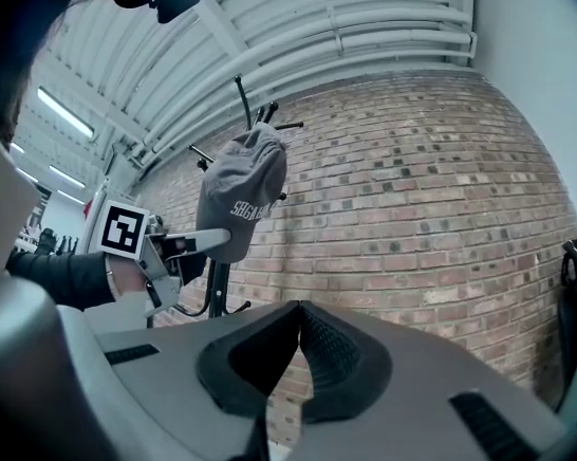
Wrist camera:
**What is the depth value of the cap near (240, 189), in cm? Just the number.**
23.1

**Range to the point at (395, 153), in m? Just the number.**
0.557

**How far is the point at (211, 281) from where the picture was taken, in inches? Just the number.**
14.5

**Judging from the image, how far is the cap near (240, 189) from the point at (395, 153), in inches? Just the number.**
26.9

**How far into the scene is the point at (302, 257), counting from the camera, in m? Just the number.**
0.608

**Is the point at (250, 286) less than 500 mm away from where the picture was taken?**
no

